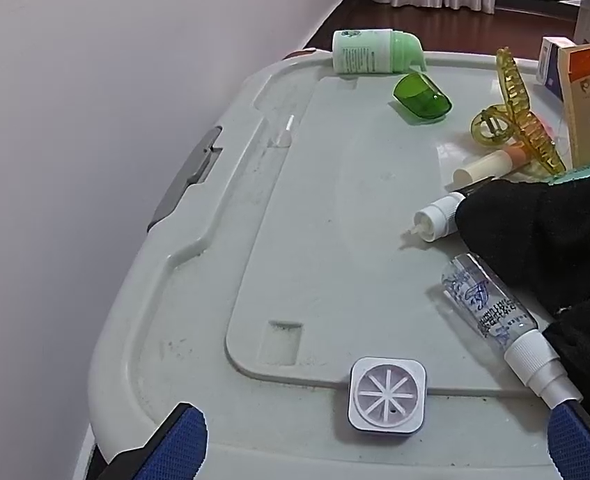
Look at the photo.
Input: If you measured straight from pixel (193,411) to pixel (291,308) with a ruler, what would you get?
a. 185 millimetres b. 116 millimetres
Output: b. 116 millimetres
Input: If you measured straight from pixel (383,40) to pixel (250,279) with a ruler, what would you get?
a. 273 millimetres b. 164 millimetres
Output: a. 273 millimetres
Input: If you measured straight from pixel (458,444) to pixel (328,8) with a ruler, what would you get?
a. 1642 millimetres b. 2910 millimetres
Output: a. 1642 millimetres
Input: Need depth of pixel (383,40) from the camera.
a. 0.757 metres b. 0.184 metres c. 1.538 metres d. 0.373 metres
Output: d. 0.373 metres
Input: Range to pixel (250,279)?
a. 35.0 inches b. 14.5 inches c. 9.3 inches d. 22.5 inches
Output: c. 9.3 inches
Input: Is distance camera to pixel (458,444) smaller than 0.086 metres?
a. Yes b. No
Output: b. No
